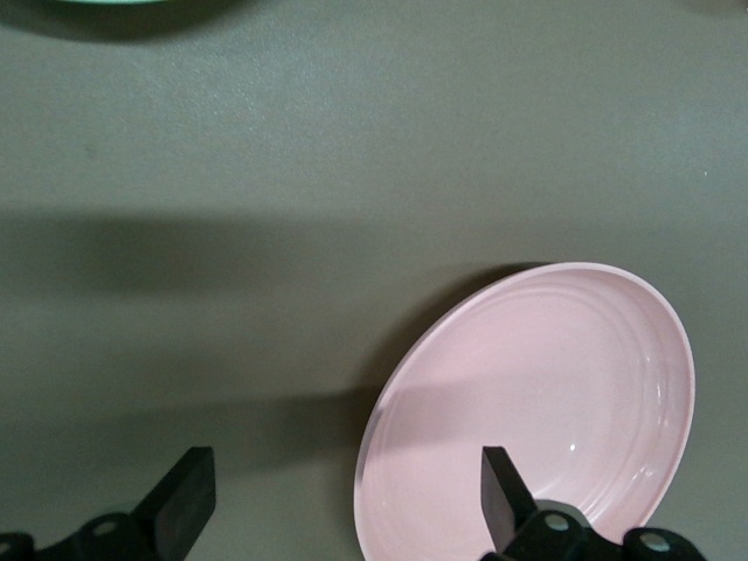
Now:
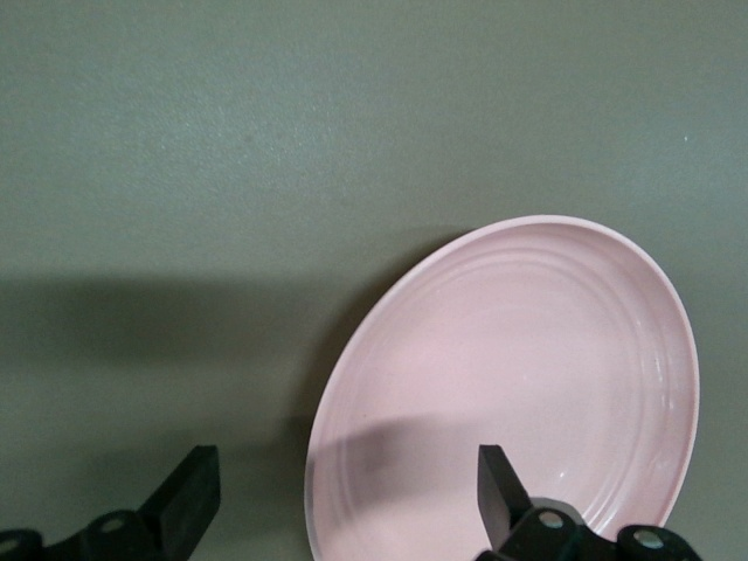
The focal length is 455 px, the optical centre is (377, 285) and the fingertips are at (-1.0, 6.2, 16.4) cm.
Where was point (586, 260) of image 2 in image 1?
[603, 292]
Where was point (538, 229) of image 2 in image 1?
[563, 272]
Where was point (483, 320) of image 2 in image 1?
[506, 343]
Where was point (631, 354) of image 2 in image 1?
[636, 370]
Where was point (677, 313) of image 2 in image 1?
[680, 342]
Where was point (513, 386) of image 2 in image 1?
[528, 397]
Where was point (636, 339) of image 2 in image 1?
[641, 357]
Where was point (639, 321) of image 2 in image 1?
[645, 343]
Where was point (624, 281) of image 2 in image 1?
[635, 309]
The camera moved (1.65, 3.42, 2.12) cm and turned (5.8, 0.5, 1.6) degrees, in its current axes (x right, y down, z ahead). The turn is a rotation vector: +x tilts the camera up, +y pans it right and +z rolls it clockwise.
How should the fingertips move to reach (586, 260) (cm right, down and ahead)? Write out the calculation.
Match in image 1: (603, 292)
Lens distortion: small
Without the rotation = (603, 292) rotated by (-5.8, -0.5, -1.6) degrees = (600, 332)
Disparity in y = 332 - 260 = 72 px
Pixels from centre = 332 - 285 = 47 px
Depth = (focal length × move down - pixels from centre × move ahead) / disparity = (455 × 3.42 - 47 × 2.12) / 72 = (1556.1 - 99.64) / 72 = 1456.46 / 72 = 20.2 cm
Right of the camera = (x - centre x) × depth / focal length = (586 - 377) × 20.2 / 455 = 9.3 cm
Down from the camera = (y - centre y) × depth / focal length = (260 - 285) × 20.2 / 455 = -1.1 cm
Offset = (right, down, depth) - fingertips = (9.3, -1.1, 20.2) - (-1.0, 6.2, 16.4) = (10.3, -7.3, 3.8) cm
Between the fingers? no
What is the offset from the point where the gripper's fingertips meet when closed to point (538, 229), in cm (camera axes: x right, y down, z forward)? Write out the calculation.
Match in image 1: (563, 272)
Lens distortion: small
Without the rotation = (563, 272) rotated by (-5.8, -0.5, -1.6) degrees = (559, 313)
Disparity in y = 313 - 229 = 84 px
Pixels from centre = 313 - 285 = 28 px
Depth = (focal length × move down - pixels from centre × move ahead) / disparity = (455 × 3.42 - 28 × 2.12) / 84 = (1556.1 - 59.36) / 84 = 1496.74 / 84 = 17.8 cm
Right of the camera = (x - centre x) × depth / focal length = (538 - 377) × 17.8 / 455 = 6.3 cm
Down from the camera = (y - centre y) × depth / focal length = (229 - 285) × 17.8 / 455 = -2.2 cm
Offset = (right, down, depth) - fingertips = (6.3, -2.2, 17.8) - (-1.0, 6.2, 16.4) = (7.3, -8.4, 1.4) cm
Between the fingers? no
